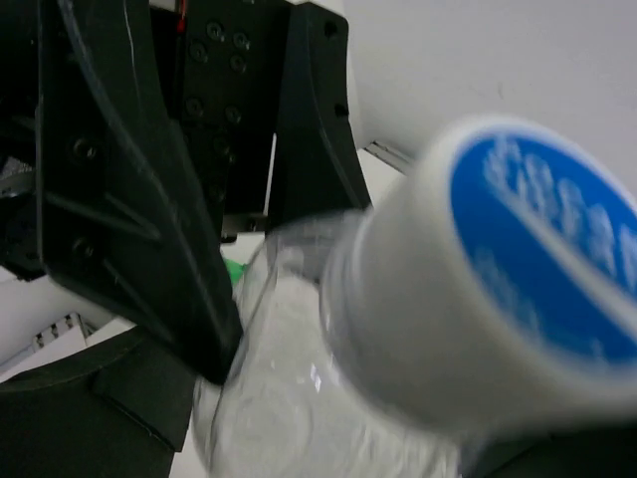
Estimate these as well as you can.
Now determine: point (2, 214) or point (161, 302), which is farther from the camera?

point (2, 214)

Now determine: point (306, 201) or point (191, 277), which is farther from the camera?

point (306, 201)

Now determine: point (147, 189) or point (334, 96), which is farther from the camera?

point (334, 96)

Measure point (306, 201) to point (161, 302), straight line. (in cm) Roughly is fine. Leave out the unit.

7

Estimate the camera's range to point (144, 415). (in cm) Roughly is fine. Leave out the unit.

9

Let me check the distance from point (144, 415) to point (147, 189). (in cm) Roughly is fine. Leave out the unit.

5

